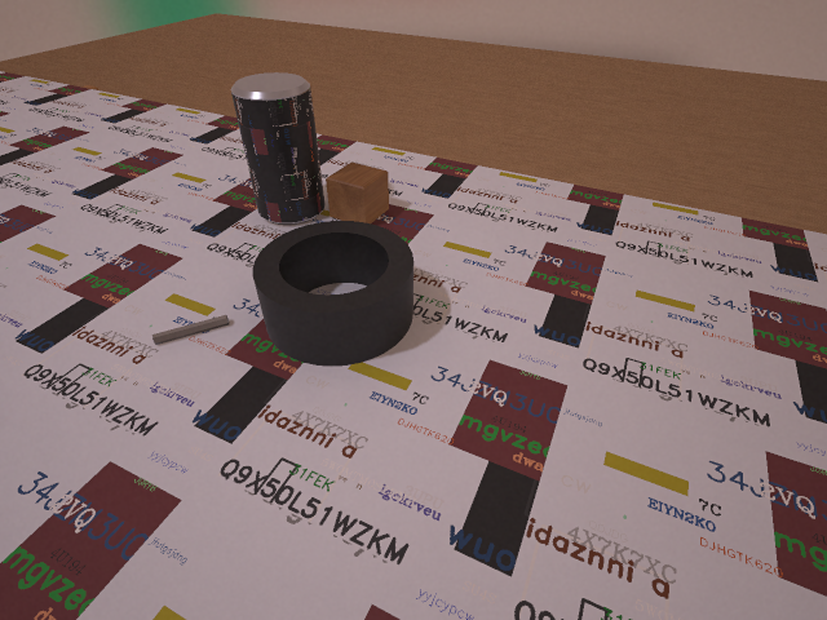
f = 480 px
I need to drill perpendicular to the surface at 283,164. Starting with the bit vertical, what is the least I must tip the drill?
About 90 deg
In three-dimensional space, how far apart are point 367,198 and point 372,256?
About 9.9 centimetres
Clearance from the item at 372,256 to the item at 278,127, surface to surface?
About 8.3 centimetres
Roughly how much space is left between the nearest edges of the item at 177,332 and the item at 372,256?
About 2.6 centimetres
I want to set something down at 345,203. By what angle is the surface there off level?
About 90 deg
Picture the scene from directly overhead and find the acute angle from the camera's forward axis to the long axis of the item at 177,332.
About 64 deg
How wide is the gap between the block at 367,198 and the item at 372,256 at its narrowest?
About 6.8 centimetres
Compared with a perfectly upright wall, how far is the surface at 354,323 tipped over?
About 0 deg
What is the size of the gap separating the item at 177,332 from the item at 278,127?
About 13.5 centimetres
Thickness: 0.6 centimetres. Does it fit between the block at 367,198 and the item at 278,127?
Yes
